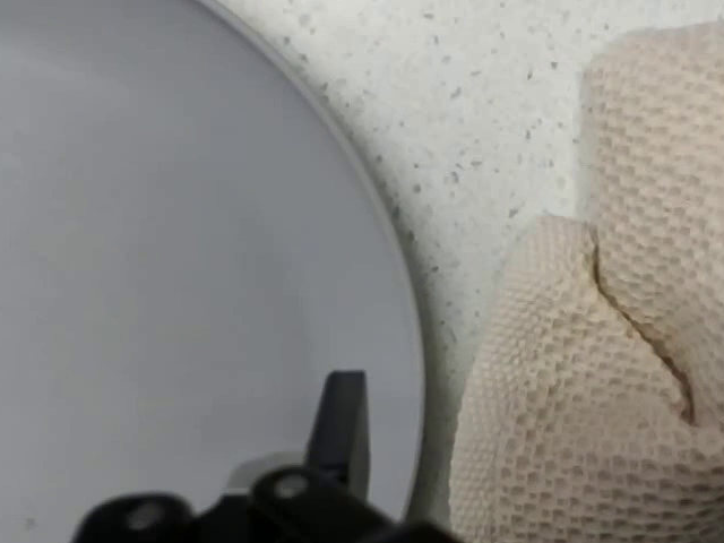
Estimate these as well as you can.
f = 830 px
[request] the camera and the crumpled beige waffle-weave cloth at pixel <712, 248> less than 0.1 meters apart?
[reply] no
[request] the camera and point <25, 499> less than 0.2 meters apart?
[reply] no
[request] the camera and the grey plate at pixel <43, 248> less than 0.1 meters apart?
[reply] no
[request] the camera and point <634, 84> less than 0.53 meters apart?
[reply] yes
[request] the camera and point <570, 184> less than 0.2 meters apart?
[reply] no
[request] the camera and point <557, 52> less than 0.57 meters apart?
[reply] yes
